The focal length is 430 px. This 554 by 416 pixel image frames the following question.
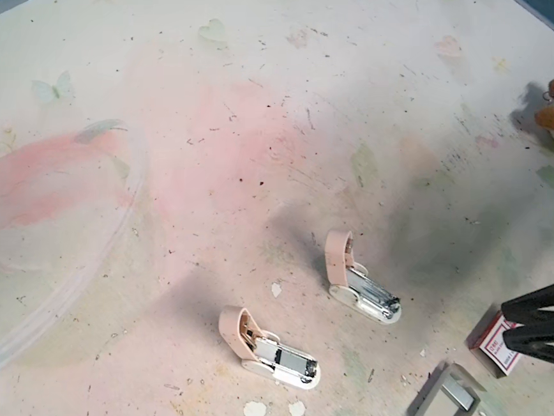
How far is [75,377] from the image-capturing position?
309 millimetres

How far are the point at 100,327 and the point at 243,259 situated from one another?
0.458 ft

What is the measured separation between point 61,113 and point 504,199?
18.60 inches

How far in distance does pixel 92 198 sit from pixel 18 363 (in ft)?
0.478

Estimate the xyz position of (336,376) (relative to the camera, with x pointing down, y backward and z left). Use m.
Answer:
(0.134, -0.385, -0.045)

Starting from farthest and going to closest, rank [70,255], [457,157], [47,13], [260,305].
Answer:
[457,157] > [47,13] > [260,305] > [70,255]

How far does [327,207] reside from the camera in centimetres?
45.2

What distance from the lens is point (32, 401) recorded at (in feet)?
0.955

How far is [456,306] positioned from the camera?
0.455 metres

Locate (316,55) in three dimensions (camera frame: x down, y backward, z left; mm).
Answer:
(-166, -535, -39)

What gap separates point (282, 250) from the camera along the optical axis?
1.365 ft

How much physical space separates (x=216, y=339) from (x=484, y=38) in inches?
20.11

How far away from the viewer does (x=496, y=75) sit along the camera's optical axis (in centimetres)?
61.3

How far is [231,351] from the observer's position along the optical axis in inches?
14.23

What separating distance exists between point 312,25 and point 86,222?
1.175 ft

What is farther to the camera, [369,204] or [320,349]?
[369,204]

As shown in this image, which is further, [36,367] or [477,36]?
[477,36]

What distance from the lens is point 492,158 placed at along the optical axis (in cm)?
55.1

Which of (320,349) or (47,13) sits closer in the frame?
(320,349)

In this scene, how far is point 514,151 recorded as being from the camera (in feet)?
1.858

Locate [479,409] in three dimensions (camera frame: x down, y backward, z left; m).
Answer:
(0.162, -0.420, -0.164)

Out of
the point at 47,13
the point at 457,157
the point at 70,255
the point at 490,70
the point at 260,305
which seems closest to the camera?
the point at 70,255

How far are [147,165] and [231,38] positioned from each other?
0.191m
